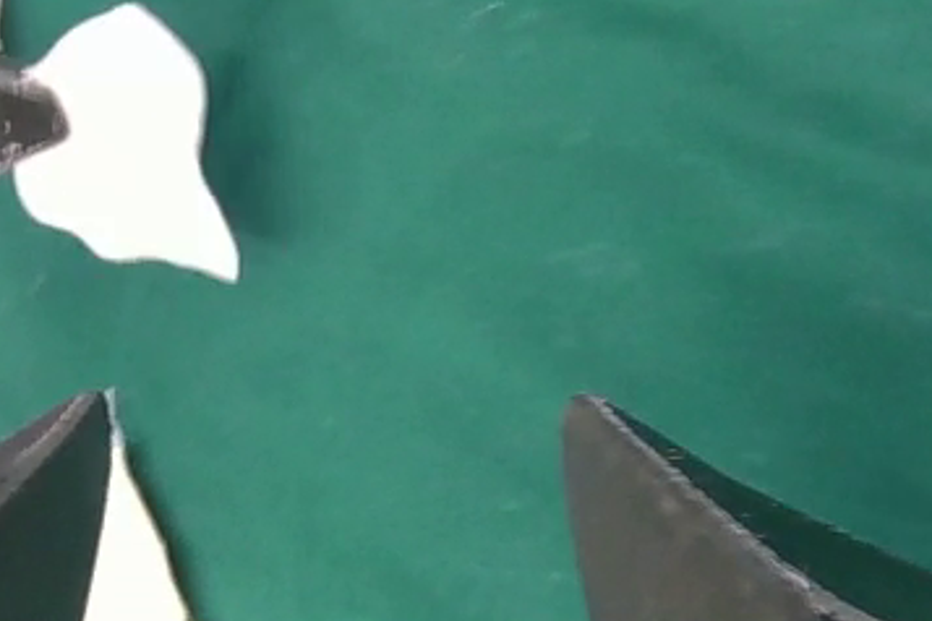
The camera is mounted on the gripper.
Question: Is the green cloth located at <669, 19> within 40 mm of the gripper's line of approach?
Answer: No

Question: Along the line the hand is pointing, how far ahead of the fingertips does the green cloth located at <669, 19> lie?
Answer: 0.085 m

